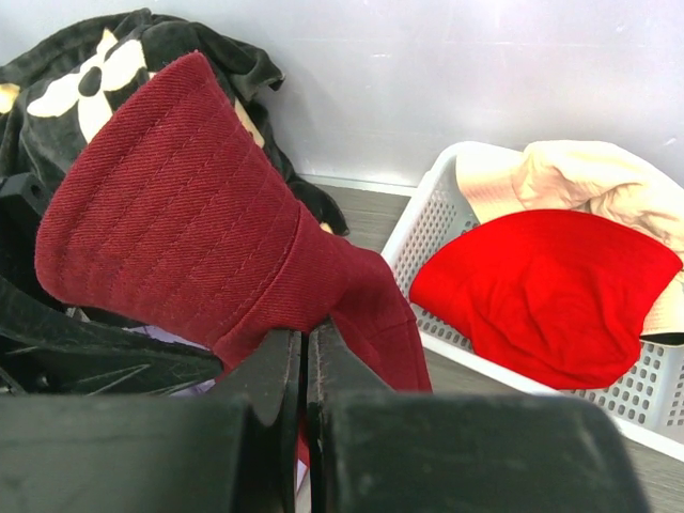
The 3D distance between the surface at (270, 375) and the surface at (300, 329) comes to 32 mm.
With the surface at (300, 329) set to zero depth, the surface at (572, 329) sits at 408 mm.
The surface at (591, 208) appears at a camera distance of 532 mm.
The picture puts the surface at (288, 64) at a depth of 568 mm.
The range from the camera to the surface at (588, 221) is 527 mm.
